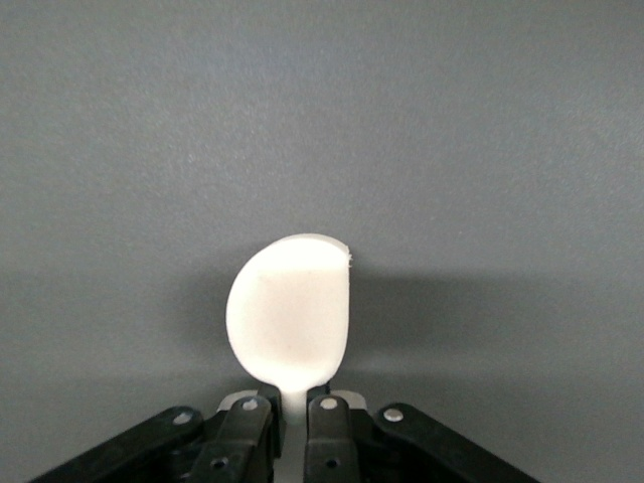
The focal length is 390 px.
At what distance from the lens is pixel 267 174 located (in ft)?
0.513

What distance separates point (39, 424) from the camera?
0.521ft

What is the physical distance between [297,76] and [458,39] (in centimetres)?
6.7

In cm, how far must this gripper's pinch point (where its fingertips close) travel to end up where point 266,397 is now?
4.0

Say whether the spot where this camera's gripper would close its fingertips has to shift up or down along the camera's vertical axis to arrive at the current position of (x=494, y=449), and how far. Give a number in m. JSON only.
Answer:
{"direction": "down", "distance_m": 0.027}

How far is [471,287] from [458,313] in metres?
0.012

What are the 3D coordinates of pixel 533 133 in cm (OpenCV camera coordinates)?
(8.6, -4.7, 16.0)

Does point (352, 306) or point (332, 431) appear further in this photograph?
point (352, 306)

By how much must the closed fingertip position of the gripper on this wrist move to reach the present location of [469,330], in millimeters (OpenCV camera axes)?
(72, -26, 1)

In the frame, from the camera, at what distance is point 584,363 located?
168 mm

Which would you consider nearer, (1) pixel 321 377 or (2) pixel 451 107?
(1) pixel 321 377

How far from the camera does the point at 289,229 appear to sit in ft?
0.519

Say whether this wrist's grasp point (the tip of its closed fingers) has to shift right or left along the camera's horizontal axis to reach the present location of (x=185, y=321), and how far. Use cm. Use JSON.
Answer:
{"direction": "left", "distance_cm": 4.7}

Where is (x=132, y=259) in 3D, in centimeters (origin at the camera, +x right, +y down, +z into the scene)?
(-7.7, 0.5, 15.6)

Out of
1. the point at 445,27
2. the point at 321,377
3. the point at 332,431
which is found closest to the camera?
the point at 332,431

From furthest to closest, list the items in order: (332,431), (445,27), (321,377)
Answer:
(445,27)
(321,377)
(332,431)

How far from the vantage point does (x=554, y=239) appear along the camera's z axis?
0.164 meters

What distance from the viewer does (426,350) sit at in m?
0.165

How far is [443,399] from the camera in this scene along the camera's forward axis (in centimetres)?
16.6

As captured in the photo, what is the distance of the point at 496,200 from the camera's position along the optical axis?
162 mm

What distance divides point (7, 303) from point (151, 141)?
87 mm

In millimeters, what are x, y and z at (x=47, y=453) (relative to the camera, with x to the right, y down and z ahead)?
(-114, 86, 160)

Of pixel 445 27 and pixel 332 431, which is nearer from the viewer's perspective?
pixel 332 431

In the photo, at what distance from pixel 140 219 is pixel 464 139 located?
0.135 metres

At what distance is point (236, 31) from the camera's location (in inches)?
5.98

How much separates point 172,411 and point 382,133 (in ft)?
0.408

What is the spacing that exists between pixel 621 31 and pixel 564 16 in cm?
2.5
